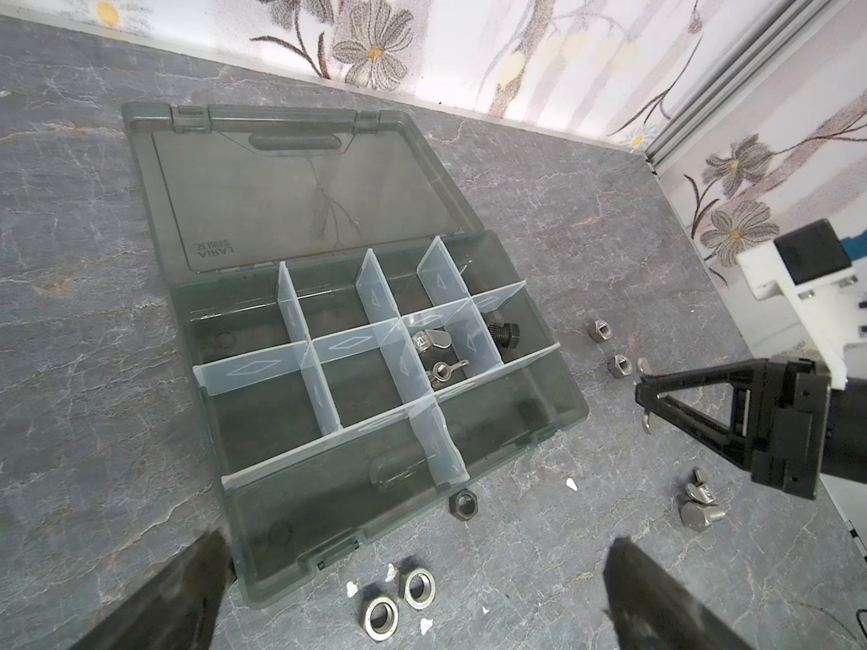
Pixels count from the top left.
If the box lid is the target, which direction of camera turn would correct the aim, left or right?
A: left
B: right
A
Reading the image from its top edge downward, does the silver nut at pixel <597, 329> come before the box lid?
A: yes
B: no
B
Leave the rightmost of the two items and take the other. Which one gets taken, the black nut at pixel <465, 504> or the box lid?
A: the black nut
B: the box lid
B
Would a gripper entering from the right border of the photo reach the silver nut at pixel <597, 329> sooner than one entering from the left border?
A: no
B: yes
B
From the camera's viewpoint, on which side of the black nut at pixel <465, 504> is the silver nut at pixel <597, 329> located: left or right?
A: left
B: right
B
